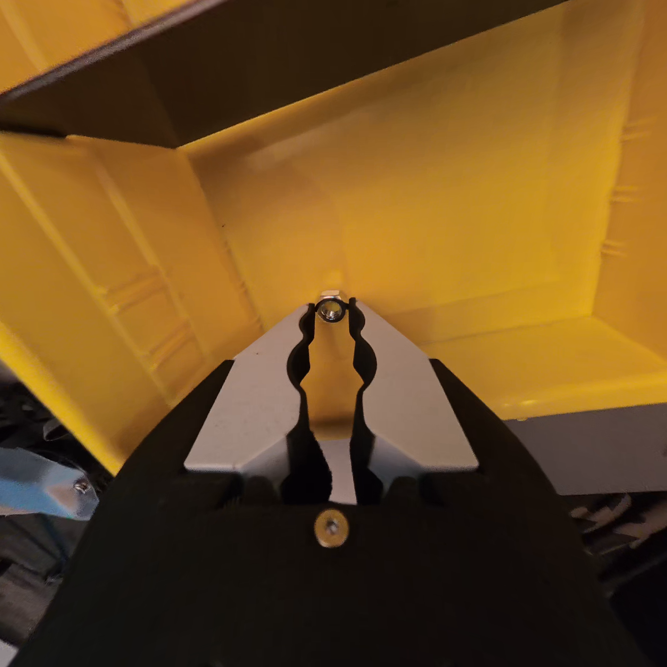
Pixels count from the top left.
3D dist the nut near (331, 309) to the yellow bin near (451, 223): 7.3 centimetres.
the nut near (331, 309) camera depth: 15.4 centimetres.
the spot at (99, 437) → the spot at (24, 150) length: 8.0 centimetres.
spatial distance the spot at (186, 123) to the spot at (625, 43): 16.2 centimetres.
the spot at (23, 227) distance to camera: 7.1 centimetres.
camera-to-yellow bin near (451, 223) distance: 13.6 centimetres.
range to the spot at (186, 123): 10.3 centimetres.
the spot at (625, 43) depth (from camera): 10.1 centimetres.
